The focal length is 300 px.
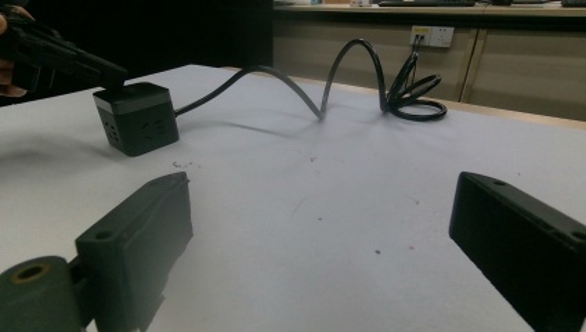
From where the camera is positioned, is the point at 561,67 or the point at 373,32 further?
the point at 373,32

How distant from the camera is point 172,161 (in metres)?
0.292

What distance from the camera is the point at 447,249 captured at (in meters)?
0.187

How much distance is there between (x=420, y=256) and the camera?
0.182m

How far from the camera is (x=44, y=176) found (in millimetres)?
270

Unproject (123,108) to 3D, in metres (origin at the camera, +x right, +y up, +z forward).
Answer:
(-0.157, 0.054, 0.279)

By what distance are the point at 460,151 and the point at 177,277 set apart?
277 mm

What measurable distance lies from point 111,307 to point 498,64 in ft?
5.142

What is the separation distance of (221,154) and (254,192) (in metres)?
0.078

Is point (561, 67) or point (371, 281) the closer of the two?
point (371, 281)

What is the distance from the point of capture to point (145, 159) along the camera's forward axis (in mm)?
294

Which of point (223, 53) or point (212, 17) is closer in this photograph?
point (212, 17)

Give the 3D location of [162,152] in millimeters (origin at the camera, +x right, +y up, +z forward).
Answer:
(-133, 14, 307)

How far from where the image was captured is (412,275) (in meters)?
0.171

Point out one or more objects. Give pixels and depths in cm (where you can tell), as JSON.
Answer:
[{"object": "wall socket plate", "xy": [433, 33], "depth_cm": 129.9}, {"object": "coiled cable", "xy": [413, 96]}]

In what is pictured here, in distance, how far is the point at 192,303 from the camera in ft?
0.518

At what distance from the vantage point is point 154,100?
0.295 meters

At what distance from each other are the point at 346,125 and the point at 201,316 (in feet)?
0.877
